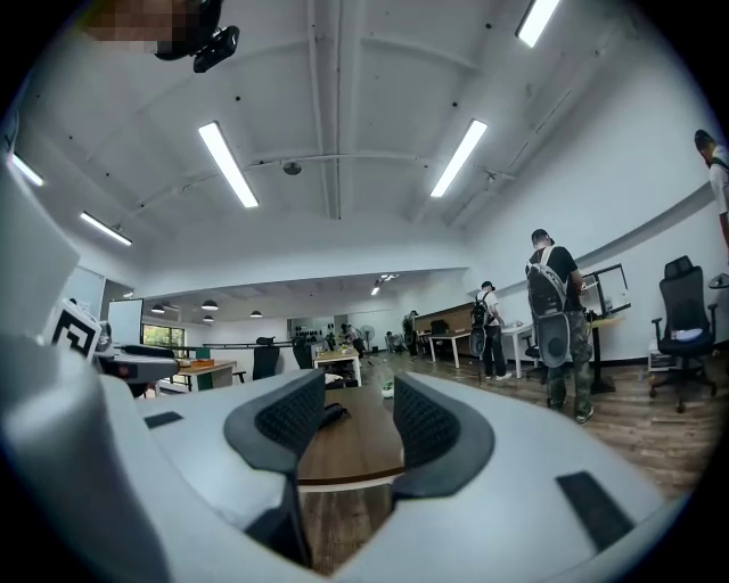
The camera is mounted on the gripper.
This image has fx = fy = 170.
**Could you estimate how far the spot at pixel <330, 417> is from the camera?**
Approximately 59 cm.

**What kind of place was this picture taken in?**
It was taken in a large, open office-like room with white walls, desks, chairs and a wood-look floor.

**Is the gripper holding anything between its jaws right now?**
No, the gripper's jaws are open and not holding anything.

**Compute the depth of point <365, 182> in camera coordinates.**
Approximately 265 cm.

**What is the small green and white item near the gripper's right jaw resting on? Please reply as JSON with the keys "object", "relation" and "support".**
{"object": "small green and white item", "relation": "on", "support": "brown table"}

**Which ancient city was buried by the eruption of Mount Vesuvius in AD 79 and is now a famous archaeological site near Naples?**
The city was Pompeii.

